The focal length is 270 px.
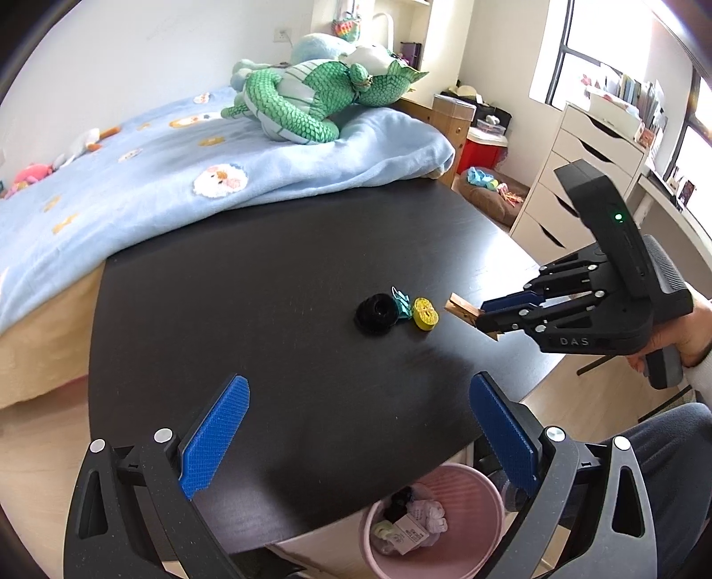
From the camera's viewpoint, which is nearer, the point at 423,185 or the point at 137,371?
the point at 137,371

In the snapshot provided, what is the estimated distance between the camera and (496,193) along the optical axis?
3.797 feet

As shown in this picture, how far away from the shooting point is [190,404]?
182 millimetres

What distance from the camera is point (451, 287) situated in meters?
0.29

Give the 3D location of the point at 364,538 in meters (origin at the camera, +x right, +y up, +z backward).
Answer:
(0.008, -0.295, -0.248)

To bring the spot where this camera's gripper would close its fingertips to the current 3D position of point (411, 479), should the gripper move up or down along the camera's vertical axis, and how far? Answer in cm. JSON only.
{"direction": "down", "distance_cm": 9.5}

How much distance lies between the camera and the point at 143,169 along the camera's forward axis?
0.40 m

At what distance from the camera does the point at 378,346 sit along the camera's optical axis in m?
0.24

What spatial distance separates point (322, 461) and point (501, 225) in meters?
1.27

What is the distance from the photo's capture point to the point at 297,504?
14.8cm

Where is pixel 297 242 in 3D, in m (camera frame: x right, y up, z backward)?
(-0.073, 0.072, -0.318)

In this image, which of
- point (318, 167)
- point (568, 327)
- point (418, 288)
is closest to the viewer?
point (568, 327)

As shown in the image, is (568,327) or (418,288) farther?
(418,288)

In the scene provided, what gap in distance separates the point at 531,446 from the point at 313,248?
0.29m

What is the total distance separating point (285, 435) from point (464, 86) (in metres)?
1.95

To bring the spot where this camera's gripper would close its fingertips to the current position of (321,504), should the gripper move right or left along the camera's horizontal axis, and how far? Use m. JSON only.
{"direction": "left", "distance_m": 0.026}

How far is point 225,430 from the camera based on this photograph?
0.09m

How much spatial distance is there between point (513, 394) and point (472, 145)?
4.942 ft

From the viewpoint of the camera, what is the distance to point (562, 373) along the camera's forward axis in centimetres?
67.1

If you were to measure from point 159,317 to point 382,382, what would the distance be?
23.1cm

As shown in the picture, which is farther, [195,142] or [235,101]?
[195,142]

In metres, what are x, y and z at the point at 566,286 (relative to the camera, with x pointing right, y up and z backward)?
(0.172, 0.013, -0.179)

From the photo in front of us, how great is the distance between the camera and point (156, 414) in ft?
0.56

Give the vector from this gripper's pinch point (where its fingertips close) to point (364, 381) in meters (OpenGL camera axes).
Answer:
(0.005, -0.030, -0.086)

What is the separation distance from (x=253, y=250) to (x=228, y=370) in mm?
152

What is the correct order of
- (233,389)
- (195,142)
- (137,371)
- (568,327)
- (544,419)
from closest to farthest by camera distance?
(233,389)
(568,327)
(137,371)
(195,142)
(544,419)

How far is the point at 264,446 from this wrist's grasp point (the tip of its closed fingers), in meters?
0.11
